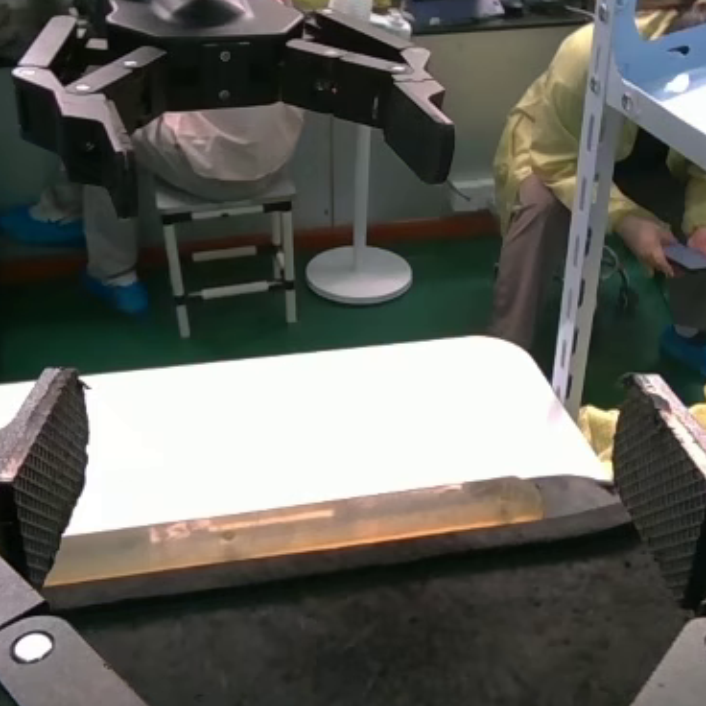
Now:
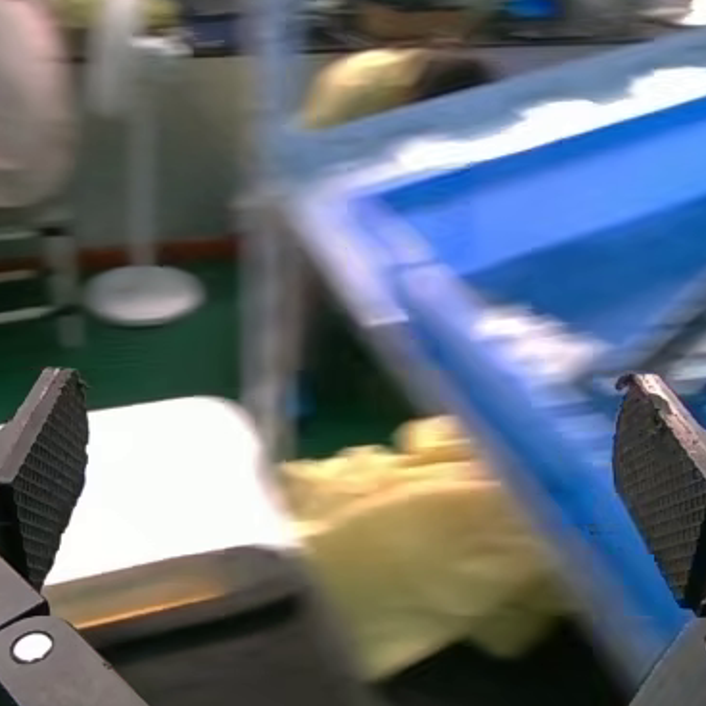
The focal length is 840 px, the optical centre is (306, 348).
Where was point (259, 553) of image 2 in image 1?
[588, 482]
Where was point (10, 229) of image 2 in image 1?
[239, 204]
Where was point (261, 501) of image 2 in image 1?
[567, 436]
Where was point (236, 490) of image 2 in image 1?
[539, 423]
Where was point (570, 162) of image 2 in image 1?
out of view
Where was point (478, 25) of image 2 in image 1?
out of view
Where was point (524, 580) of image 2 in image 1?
out of view
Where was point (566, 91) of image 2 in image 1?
out of view
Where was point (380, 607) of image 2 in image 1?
out of view
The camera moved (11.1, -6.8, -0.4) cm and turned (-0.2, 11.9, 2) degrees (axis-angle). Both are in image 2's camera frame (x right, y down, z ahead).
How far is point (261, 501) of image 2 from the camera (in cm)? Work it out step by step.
In image 1: (567, 436)
Lens distortion: small
With the camera's turn undone = (567, 436) rotated by (0.2, -11.9, -2) degrees = (387, 424)
Shift in x = 387 - 261 = 126 px
Pixels from centre = 387 - 306 = 81 px
Depth = (focal length * move right - pixels from centre * move ahead) / shift = (840 * 11.1 - 81 * (-0.4)) / 126 = (9324 - (-32.4)) / 126 = 9356.4 / 126 = 74.3 cm
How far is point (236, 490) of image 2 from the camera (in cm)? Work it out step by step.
In image 1: (539, 423)
Lens distortion: small
With the camera's turn undone = (539, 423) rotated by (0.2, -11.9, -2) degrees = (361, 413)
Shift in x = 361 - 236 = 125 px
Pixels from centre = 361 - 306 = 55 px
Depth = (focal length * move right - pixels from centre * move ahead) / shift = (840 * 11.1 - 55 * (-0.4)) / 125 = (9324 - (-22)) / 125 = 9346 / 125 = 74.8 cm
